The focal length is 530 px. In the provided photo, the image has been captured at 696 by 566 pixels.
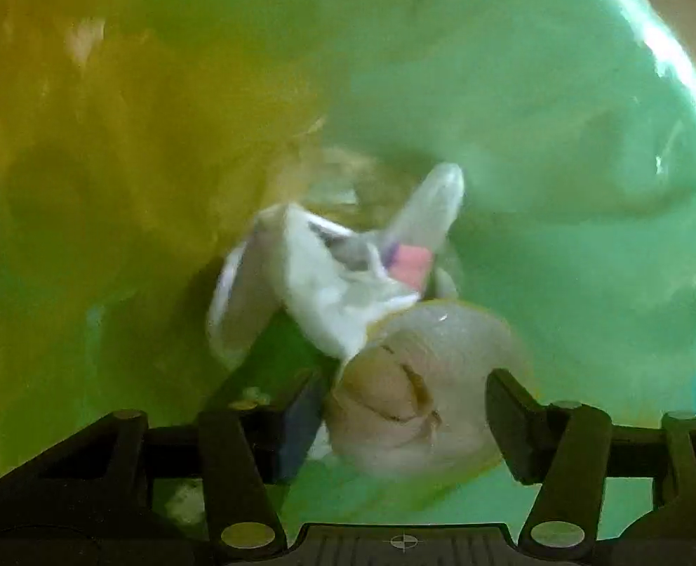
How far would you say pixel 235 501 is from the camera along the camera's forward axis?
70mm

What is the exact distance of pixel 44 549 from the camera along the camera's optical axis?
0.054 m

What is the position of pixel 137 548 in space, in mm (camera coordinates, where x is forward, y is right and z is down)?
(57, -27, 33)

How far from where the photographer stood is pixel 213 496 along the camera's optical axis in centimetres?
7.1

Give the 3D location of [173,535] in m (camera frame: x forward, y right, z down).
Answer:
(0.060, -0.023, 0.033)

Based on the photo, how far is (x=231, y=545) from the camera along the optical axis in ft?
0.197

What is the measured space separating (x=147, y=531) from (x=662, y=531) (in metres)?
0.067

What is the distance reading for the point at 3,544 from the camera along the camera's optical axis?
5.3cm

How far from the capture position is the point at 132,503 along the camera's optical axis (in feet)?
0.215

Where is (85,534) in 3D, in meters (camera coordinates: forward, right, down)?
(0.058, -0.036, 0.034)

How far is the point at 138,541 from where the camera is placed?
0.058 metres

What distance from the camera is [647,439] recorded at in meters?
0.083

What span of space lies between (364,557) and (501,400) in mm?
74

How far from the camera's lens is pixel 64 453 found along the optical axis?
77mm
